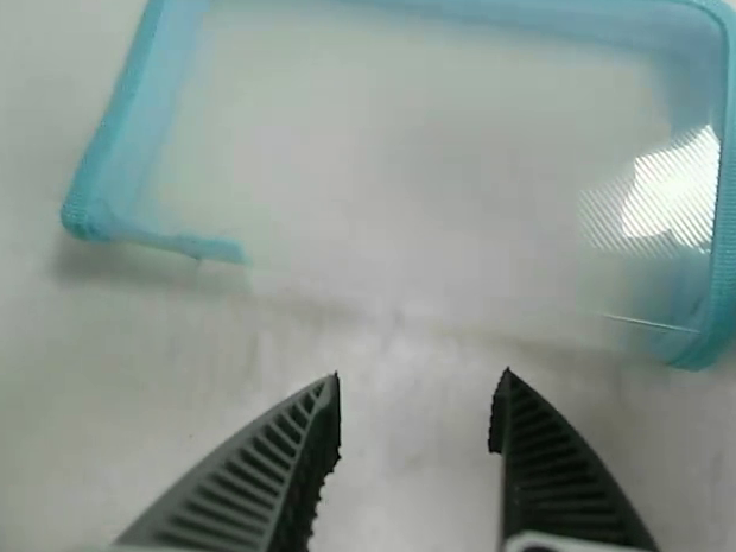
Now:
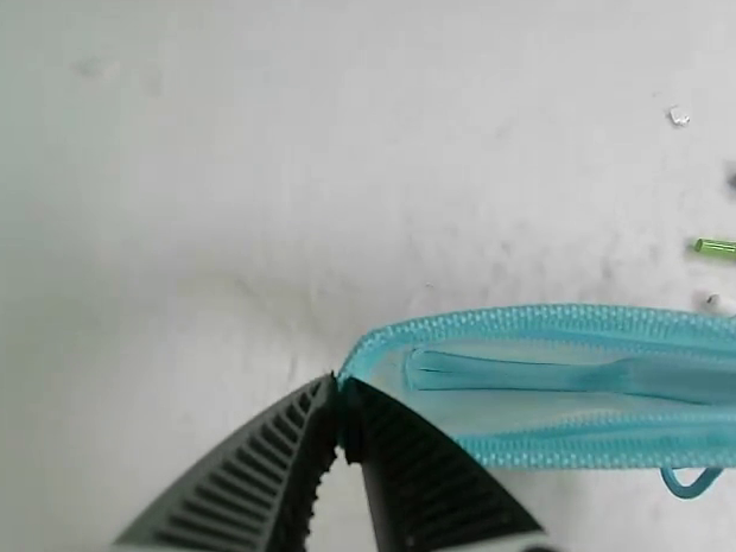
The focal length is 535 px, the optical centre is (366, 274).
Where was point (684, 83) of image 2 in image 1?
out of view
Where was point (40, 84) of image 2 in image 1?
out of view
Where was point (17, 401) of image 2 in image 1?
out of view
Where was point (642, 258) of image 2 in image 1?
out of view
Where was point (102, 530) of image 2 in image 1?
out of view
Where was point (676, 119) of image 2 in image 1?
out of view
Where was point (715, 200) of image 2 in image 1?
out of view
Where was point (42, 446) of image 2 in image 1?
out of view
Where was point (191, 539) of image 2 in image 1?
on the gripper
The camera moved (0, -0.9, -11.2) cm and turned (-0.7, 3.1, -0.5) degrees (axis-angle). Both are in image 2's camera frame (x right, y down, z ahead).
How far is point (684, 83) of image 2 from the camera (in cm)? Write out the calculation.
Same point in image 1: out of view, so can't triangulate
Estimated depth ≈ 29.1 cm
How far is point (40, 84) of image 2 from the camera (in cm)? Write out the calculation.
Same point in image 1: out of view, so can't triangulate
Estimated depth ≈ 31.6 cm
